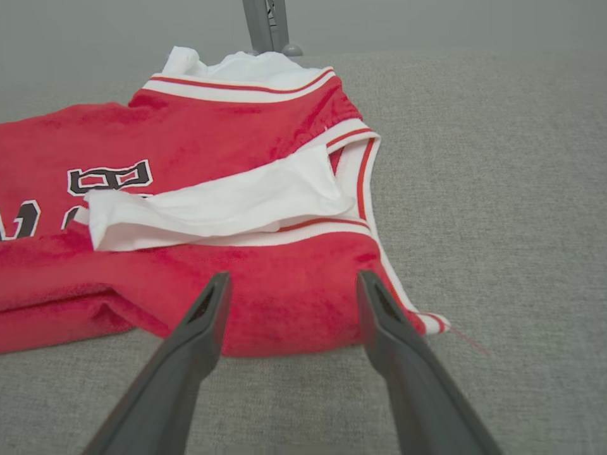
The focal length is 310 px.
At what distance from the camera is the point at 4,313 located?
0.454 feet

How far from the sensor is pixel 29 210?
19.3 cm

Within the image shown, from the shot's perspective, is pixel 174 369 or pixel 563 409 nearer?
pixel 174 369

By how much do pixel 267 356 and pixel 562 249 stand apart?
0.161 m

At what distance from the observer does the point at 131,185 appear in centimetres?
19.6

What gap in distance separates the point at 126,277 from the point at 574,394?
0.650 feet

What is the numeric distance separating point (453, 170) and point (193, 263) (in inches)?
6.46

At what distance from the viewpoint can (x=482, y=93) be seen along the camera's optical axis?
252 millimetres

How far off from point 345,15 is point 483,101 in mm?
393

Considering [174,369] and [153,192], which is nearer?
[174,369]

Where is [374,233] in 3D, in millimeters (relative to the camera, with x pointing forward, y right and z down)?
(169, 37, 3)

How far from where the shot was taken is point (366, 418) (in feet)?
0.397

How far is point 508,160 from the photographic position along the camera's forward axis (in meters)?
0.204

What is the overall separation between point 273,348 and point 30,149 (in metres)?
0.258

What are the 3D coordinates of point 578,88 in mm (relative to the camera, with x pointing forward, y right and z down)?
(255, 217, -110)

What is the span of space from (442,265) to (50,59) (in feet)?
2.648

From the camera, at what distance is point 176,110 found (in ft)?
0.793

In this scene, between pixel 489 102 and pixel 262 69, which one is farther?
pixel 262 69

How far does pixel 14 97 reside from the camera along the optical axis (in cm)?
30.9

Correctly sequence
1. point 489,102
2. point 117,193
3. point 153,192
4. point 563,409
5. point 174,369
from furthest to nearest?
point 489,102 → point 153,192 → point 117,193 → point 563,409 → point 174,369

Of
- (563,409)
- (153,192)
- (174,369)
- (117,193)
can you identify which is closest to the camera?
(174,369)

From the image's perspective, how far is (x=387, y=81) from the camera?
0.882ft

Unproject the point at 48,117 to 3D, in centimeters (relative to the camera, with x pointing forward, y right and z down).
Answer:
(25.9, -21.9, -9.5)
